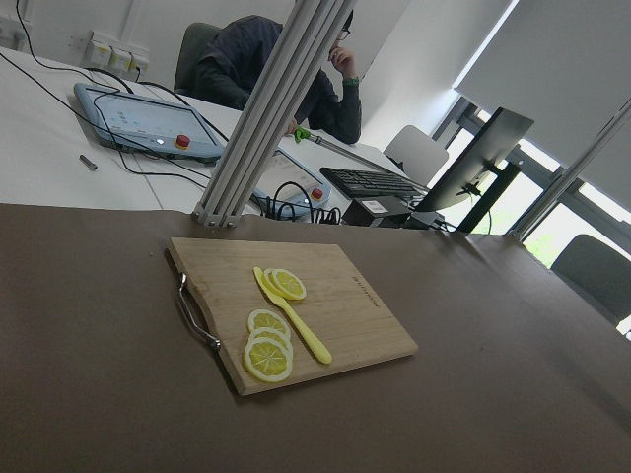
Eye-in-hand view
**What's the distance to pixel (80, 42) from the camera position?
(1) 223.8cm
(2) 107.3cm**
(1) 223.8cm

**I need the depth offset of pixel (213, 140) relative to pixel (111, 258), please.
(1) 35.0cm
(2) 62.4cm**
(2) 62.4cm

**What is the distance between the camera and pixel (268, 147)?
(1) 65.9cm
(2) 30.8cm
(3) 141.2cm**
(1) 65.9cm

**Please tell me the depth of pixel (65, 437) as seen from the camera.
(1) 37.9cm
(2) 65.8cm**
(1) 37.9cm

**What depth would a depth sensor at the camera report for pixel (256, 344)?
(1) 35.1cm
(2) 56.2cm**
(2) 56.2cm

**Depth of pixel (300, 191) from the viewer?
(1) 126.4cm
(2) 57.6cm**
(1) 126.4cm

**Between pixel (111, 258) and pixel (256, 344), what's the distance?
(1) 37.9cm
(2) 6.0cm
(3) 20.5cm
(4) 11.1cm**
(3) 20.5cm

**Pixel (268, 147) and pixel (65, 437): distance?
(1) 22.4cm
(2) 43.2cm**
(2) 43.2cm

